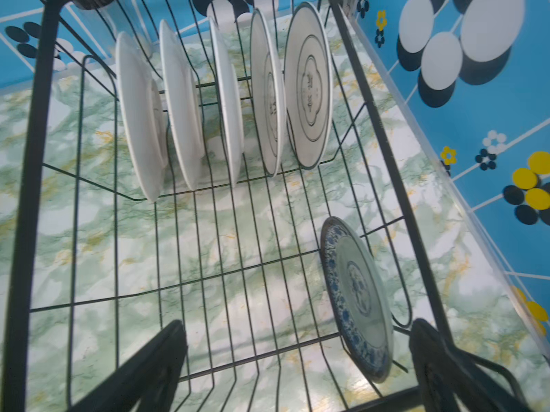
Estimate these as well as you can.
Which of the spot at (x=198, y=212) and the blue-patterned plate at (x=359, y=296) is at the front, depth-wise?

blue-patterned plate at (x=359, y=296)

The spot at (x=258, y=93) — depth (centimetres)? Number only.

34.1

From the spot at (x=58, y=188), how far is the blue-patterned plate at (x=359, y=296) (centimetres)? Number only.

44.9

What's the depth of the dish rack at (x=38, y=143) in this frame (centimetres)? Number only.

21.7

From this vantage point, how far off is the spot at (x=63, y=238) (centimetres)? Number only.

35.0

